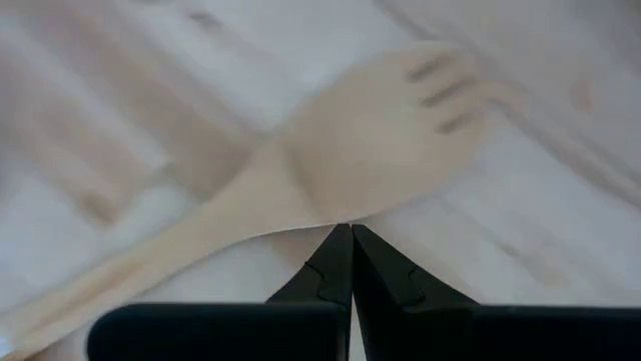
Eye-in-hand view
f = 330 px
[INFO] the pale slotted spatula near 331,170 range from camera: 14 centimetres
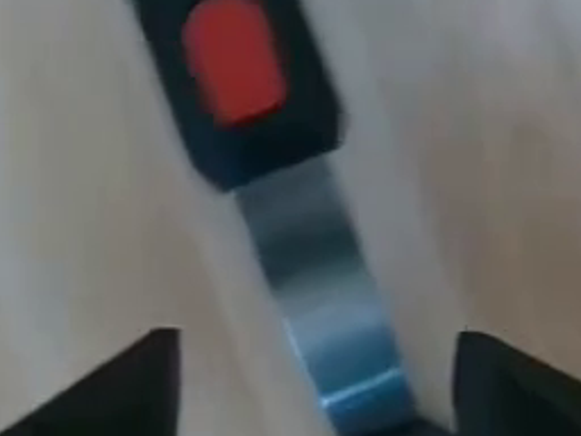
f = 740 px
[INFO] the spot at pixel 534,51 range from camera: 14 centimetres
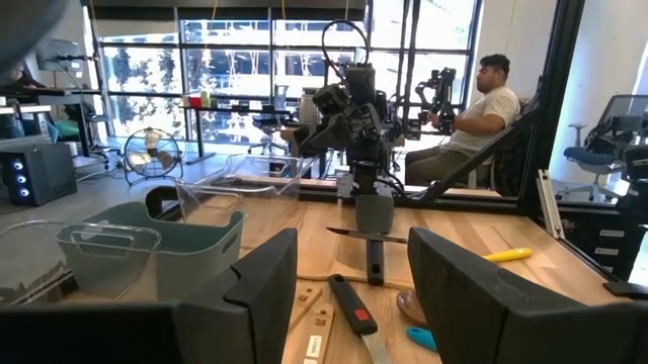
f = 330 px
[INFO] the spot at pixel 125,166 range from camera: 362 centimetres
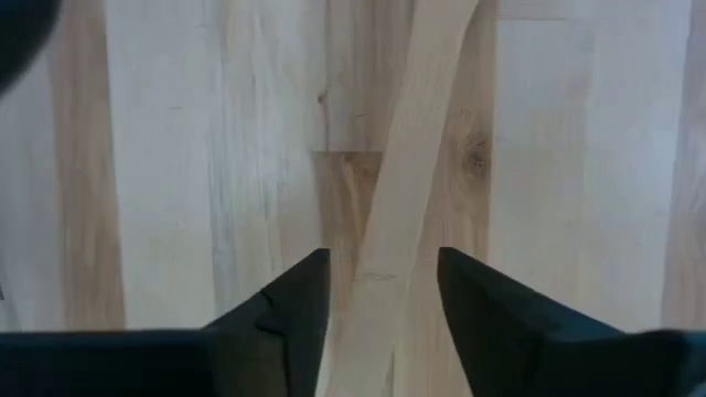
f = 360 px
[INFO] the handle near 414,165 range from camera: 17 centimetres
